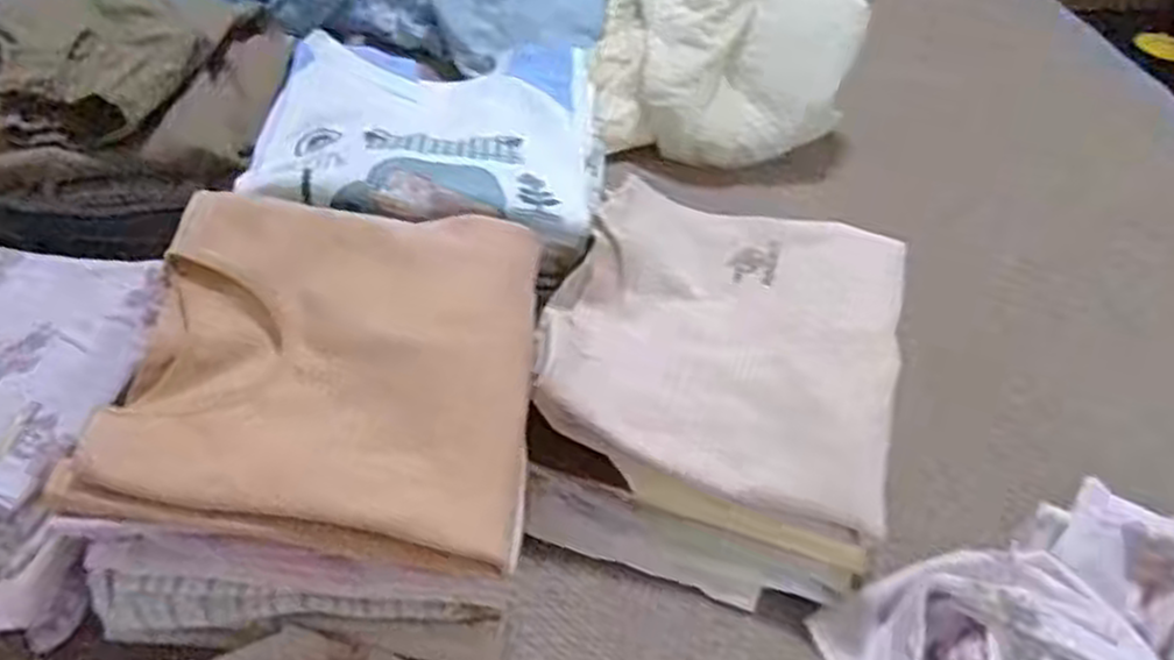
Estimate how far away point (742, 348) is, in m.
0.595
